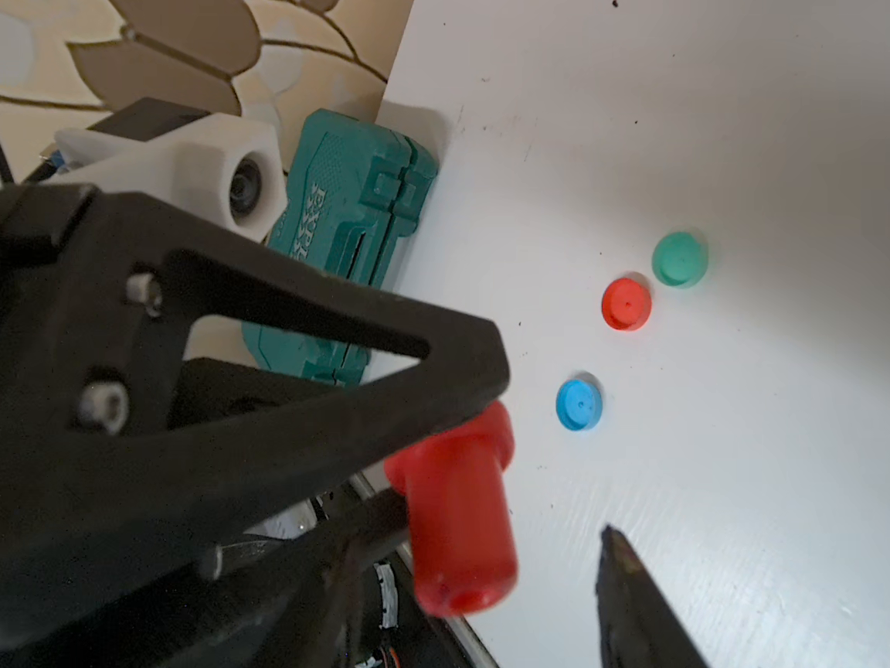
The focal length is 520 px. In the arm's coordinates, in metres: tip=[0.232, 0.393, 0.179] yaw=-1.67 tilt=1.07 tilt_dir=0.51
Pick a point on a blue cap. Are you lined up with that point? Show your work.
Blue cap: pixel (581, 403)
Spot straight below the gripper: (490, 565)
Offset right in the picture ≈ -0.093 m, ignoring height (the point only appears right of the landing spot because of the viewpoint)
Offset up in the picture ≈ 0.046 m
Picture right, in the arm's axes = (cos(yaw), sin(yaw)) = (cos(-1.67), sin(-1.67)) = (-0.099, -0.995)
Picture up, in the arm's axes = (-sin(yaw), cos(yaw)) = (0.995, -0.099)
Move = offset right × picture right + offset up × picture up = -0.093 × (-0.099, -0.995) + 0.046 × (0.995, -0.099) = (0.055, 0.088) m
Target = tip + move = (0.232, 0.393) + (0.055, 0.088) = (0.287, 0.481) m
Distance to move = √(0.055² + 0.088²) = 0.104 m
Lined up (within 0.02 m)? 0.104 ≥ 0.02, so no
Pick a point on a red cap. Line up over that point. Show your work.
Red cap: pixel (627, 297)
Spot straight below the gripper: (490, 565)
Offset right in the picture ≈ -0.060 m, ignoring height (the point only appears right of the landing spot because of the viewpoint)
Offset up in the picture ≈ 0.096 m
Picture right, in the arm's axes = (cos(yaw), sin(yaw)) = (cos(-1.67), sin(-1.67)) = (-0.099, -0.995)
Picture up, in the arm's axes = (-sin(yaw), cos(yaw)) = (0.995, -0.099)
Move = offset right × picture right + offset up × picture up = -0.060 × (-0.099, -0.995) + 0.096 × (0.995, -0.099) = (0.101, 0.050) m
Target = tip + move = (0.232, 0.393) + (0.101, 0.050) = (0.333, 0.443) m
Distance to move = √(0.101² + 0.050²) = 0.113 m
Lined up before moving (within 0.02 m)? 0.113 ≥ 0.02, so no
